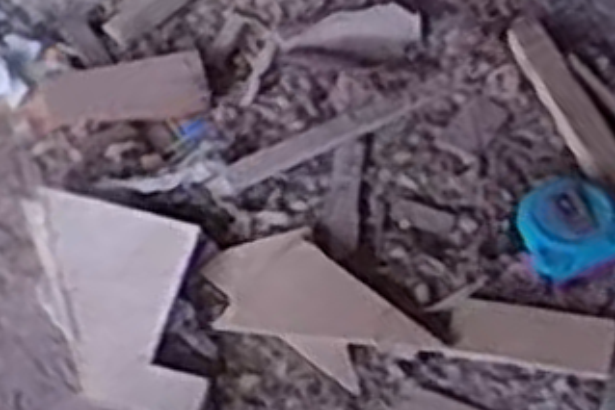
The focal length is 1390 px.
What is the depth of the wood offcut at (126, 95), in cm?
93.8
